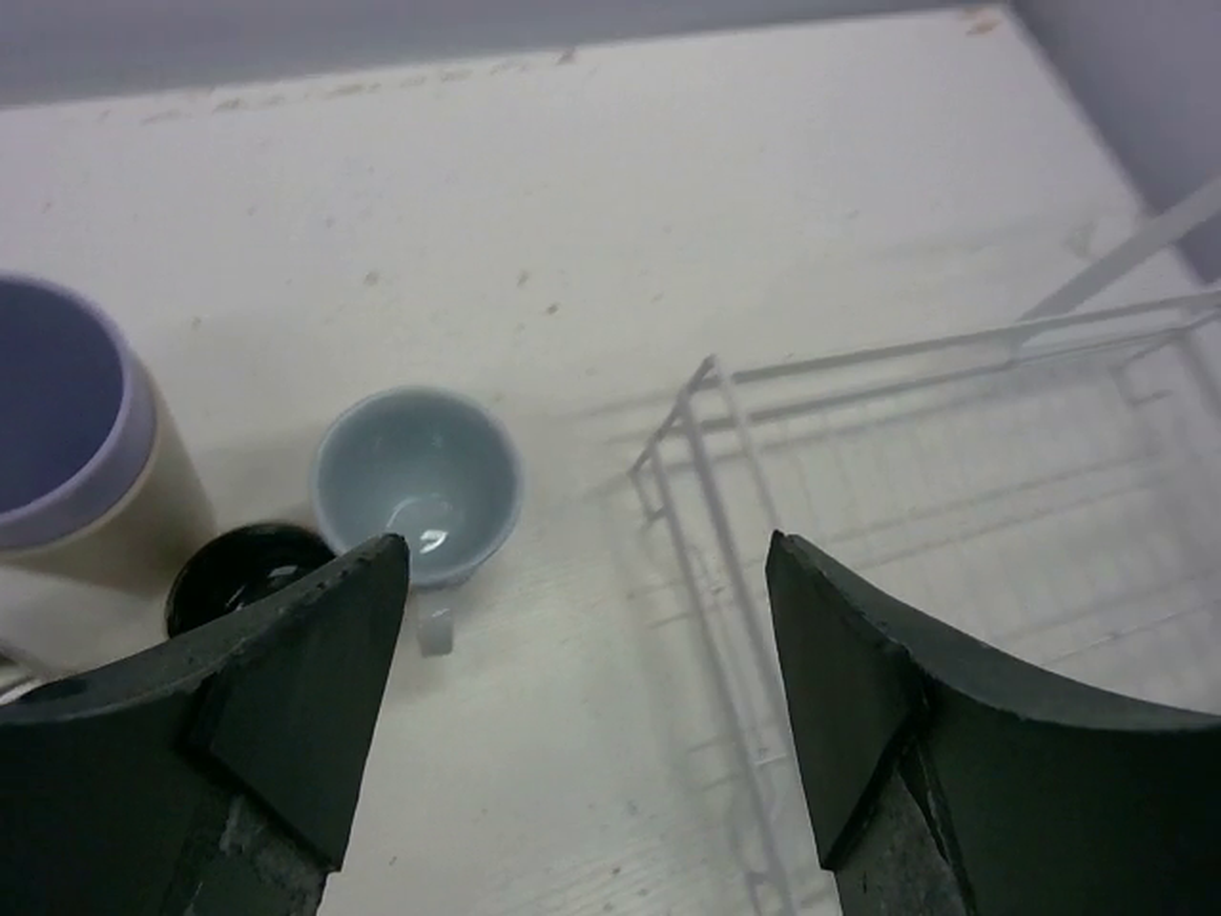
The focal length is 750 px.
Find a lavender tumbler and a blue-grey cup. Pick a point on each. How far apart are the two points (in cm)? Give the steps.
Lavender tumbler: pixel (103, 504), depth ≈ 24.2 cm
Blue-grey cup: pixel (413, 462), depth ≈ 33.7 cm
Offset in the image plane ≈ 7.7 cm
Depth offset = 33.7 - 24.2 = 9.5 cm
Total distance = sqrt(offset in the image plane^2 + depth offset^2) = sqrt(7.7^2 + 9.5^2) = 12.2 cm
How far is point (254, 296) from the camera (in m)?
0.42
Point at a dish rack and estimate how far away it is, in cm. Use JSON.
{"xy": [1015, 476], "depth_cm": 49.6}
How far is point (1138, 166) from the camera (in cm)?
67.6
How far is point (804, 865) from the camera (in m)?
0.38
